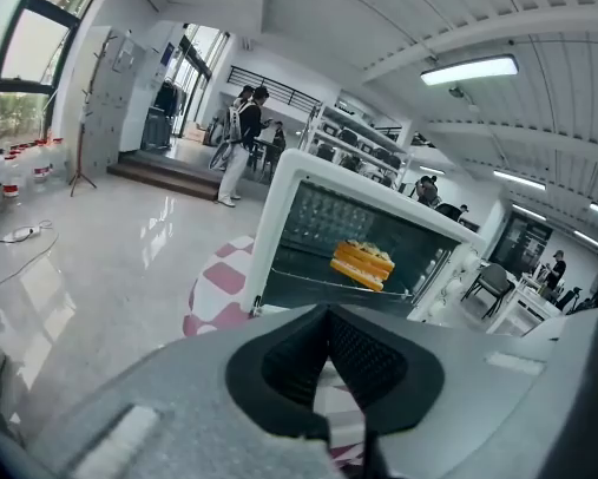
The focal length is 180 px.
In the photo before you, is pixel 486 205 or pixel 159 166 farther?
pixel 486 205

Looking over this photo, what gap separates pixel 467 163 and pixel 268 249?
17.706 ft

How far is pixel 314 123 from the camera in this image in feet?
7.461

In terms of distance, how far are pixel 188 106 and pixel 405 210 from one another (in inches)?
235.83

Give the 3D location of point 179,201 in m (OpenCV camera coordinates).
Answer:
(-1.528, -0.448, 2.055)

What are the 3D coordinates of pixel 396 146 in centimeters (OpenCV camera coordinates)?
(177.1, -168.0, 266.6)

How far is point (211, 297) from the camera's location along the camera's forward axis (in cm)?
30.1

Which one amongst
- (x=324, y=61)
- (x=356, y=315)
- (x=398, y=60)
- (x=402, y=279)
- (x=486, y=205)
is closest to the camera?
(x=356, y=315)

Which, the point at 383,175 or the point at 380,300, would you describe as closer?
the point at 380,300

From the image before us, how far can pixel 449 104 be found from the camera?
1.800m

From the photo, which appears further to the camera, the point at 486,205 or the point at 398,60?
the point at 486,205

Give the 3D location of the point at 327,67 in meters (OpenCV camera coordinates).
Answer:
(0.401, -2.946, 2.214)

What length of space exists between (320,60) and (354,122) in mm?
1350

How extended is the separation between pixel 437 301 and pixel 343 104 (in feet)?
15.606

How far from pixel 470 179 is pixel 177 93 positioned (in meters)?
7.417

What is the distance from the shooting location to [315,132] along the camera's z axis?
231.0 centimetres

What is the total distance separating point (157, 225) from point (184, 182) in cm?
110.3

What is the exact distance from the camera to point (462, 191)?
11.336 ft

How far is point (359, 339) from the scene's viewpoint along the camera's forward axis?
0.076 meters

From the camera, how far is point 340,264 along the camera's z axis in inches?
13.24

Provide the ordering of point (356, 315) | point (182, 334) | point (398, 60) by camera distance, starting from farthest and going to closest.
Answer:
1. point (398, 60)
2. point (182, 334)
3. point (356, 315)

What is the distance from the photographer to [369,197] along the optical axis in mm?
198

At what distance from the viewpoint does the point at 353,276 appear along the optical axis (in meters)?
0.327
